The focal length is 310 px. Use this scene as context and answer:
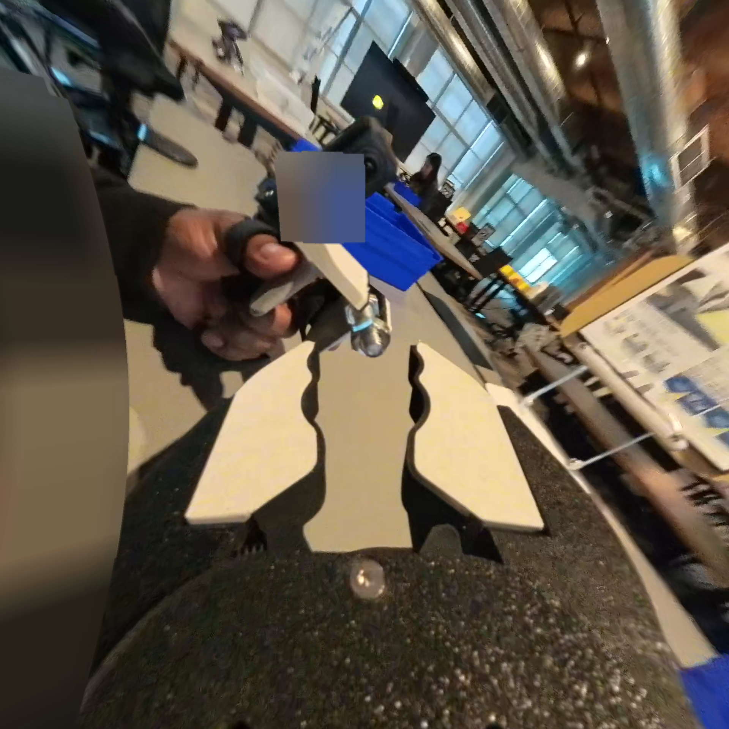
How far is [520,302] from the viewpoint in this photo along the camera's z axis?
178.04 inches

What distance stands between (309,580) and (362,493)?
8.09 inches

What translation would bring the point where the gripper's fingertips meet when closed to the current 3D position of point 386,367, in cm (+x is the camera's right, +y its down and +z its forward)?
(2.9, 1.4, 25.6)

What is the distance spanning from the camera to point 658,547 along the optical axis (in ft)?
4.358

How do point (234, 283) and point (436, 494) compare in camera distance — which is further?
point (234, 283)

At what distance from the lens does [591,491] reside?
54.1 centimetres

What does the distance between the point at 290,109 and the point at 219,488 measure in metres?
2.117

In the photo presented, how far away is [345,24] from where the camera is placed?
16.009ft

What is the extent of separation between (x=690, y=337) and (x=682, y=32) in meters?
4.395

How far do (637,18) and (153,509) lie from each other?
12.942 ft

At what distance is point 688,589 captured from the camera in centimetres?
141.5

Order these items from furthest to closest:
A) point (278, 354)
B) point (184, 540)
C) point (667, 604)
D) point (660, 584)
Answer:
point (660, 584), point (667, 604), point (278, 354), point (184, 540)

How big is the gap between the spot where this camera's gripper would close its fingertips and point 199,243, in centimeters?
12.3

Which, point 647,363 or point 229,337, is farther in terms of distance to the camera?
point 647,363

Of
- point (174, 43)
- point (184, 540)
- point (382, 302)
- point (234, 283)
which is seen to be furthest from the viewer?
point (174, 43)

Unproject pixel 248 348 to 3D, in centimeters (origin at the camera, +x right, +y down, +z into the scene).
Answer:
(-8.3, -1.1, 21.8)

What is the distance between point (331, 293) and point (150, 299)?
13.0 centimetres

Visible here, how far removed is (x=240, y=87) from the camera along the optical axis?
56.38 inches

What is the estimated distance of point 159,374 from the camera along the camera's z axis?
205mm

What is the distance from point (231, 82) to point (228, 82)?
18 mm

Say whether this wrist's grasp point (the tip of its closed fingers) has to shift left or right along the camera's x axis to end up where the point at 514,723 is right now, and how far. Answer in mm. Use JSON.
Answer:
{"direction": "right", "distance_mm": 18}

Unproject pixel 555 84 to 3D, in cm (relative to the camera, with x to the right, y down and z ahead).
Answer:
(272.1, -398.9, 436.3)

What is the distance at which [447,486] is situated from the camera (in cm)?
6.7

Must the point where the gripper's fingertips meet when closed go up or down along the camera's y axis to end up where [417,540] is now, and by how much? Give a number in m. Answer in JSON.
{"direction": "down", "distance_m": 0.151}

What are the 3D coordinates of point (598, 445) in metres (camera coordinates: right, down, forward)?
(1.304, 0.452, 1.707)

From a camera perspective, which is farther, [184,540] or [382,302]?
[382,302]

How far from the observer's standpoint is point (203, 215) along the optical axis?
18.9cm
